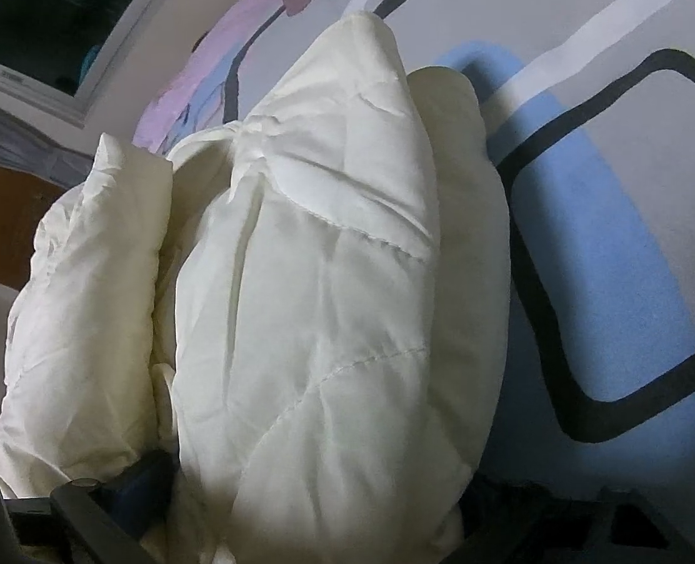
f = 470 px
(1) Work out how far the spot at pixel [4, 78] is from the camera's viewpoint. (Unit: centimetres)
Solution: Roughly 150.1 centimetres
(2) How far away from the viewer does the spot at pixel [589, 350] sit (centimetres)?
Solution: Roughly 14.3 centimetres
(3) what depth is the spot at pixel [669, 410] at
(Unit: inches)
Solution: Roughly 4.6 inches
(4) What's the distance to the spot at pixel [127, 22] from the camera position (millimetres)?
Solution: Roughly 1566 millimetres
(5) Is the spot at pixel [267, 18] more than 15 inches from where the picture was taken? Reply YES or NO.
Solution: YES
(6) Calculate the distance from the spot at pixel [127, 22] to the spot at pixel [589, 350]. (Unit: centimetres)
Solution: Roughly 203.8 centimetres
